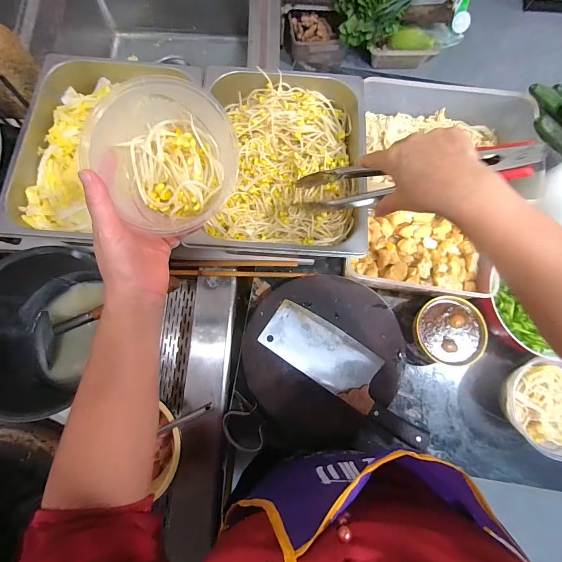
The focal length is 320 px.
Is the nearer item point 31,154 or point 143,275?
point 143,275

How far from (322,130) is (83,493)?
0.58m

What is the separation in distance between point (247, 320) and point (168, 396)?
0.618ft

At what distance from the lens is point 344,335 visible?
50.0 cm

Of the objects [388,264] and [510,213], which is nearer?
[510,213]

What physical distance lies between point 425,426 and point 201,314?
0.41 meters

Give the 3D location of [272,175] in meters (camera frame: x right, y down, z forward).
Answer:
(-0.014, -0.177, 0.538)

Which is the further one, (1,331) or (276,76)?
(276,76)

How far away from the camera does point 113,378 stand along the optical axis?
29.0cm

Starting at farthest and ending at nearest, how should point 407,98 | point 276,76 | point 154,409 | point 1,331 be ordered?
point 407,98, point 276,76, point 1,331, point 154,409

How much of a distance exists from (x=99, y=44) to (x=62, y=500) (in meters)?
1.03

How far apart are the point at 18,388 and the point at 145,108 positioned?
0.46m

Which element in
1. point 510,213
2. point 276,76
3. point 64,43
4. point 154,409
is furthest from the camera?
point 64,43

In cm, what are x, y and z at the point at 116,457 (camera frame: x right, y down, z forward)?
(-14.9, 16.0, 29.0)

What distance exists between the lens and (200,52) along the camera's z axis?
0.94 meters

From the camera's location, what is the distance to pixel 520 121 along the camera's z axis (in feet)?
1.96

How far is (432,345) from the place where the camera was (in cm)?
50.4

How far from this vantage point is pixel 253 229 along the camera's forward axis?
48.4 centimetres

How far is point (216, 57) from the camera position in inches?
37.07

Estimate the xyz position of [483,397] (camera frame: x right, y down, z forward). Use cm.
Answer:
(33.9, 19.5, 53.7)

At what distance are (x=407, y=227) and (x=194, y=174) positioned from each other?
1.235 feet

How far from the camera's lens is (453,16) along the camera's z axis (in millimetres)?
1552

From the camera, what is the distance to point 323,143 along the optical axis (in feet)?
1.79
